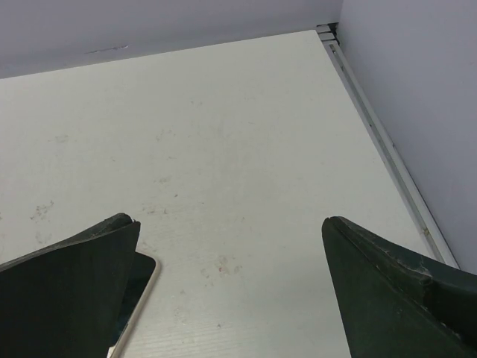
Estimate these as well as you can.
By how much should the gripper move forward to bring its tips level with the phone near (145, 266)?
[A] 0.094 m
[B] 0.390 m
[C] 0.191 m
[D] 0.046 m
[A] 0.094 m
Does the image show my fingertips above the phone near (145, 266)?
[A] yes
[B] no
[A] yes
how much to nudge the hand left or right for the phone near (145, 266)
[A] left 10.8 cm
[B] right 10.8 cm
[A] left 10.8 cm
